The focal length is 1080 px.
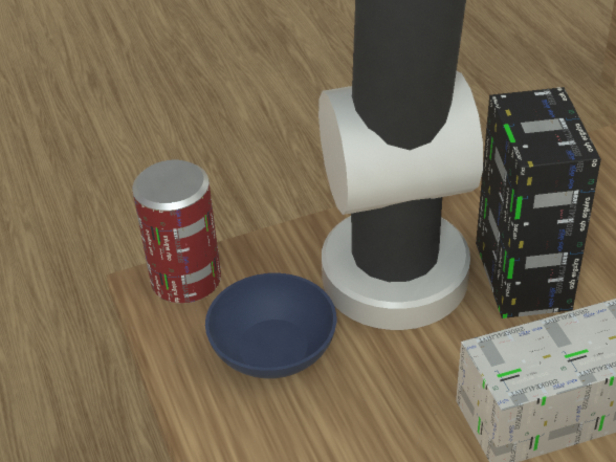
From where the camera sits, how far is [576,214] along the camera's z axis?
0.88 meters

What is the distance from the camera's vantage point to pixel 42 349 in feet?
6.38

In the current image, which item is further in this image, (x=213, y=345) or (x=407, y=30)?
(x=213, y=345)

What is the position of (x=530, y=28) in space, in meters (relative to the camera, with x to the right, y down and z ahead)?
(0.546, -0.496, 2.655)

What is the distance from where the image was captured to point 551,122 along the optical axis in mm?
876

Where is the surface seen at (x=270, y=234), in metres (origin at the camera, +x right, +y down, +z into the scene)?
(-0.036, 0.003, 1.046)

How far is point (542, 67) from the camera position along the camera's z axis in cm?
253.1

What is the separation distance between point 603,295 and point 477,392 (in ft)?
0.67

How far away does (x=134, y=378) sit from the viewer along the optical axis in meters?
1.89

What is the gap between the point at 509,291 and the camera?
0.93m

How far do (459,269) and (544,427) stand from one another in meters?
0.18

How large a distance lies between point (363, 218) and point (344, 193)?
0.190 feet

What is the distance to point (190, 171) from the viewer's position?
0.93 metres

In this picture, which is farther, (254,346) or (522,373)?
(254,346)

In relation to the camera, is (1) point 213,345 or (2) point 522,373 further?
(1) point 213,345

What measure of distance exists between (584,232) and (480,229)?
126mm

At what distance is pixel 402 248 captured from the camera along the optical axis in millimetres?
916

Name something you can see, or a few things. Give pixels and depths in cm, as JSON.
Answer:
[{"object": "can", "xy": [178, 231], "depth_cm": 91.6}, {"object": "box", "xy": [581, 374], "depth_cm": 80.9}, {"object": "bowl", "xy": [270, 325], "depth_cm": 95.3}]
